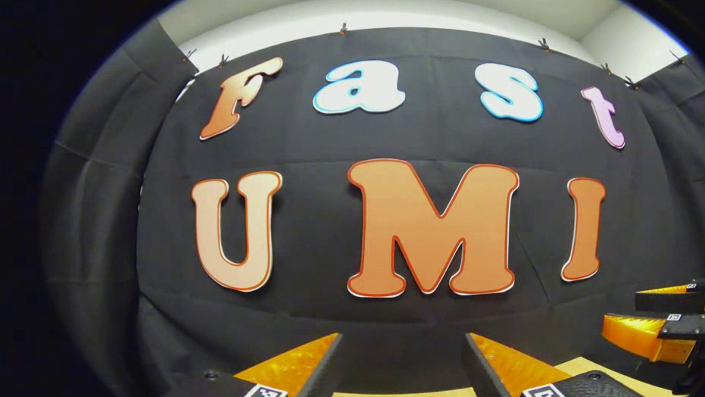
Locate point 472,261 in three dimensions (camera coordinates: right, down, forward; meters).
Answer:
(0.249, 0.146, 0.447)

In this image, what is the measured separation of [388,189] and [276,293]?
0.39 metres

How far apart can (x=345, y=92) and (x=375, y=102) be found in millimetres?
91

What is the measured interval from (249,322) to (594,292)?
974mm

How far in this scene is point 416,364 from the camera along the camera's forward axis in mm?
456

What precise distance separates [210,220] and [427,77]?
72.8 cm

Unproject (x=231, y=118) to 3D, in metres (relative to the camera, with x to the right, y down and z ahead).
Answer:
(-0.389, -0.292, 0.659)

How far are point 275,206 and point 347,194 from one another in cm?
17.9

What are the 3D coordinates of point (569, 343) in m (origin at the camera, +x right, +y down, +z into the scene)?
(0.599, 0.454, 0.352)

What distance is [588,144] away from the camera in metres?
0.45

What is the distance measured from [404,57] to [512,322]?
33.70 inches

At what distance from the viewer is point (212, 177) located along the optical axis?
0.62 metres

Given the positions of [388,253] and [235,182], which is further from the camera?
[235,182]

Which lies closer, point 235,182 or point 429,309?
point 429,309

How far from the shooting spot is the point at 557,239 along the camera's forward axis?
0.42 m

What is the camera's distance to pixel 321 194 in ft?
1.80

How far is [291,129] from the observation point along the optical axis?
60.2 centimetres

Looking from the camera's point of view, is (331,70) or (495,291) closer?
(495,291)

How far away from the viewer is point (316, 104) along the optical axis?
59.5 centimetres

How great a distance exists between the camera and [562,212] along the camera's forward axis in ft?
1.41

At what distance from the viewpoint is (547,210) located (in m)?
0.44
